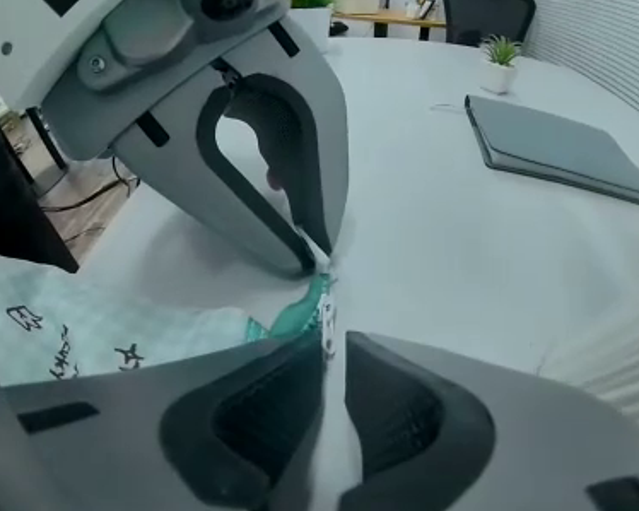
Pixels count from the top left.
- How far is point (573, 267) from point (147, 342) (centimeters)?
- Roughly 23.3 cm in a straight line.
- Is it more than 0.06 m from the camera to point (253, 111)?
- yes
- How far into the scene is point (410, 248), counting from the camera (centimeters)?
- That's 14.6 cm.
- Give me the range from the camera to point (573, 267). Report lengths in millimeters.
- Roughly 125 mm from the viewpoint.
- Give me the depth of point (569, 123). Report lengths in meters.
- Roughly 0.212 m from the viewpoint.
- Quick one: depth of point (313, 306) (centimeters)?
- The depth is 11.6 cm.
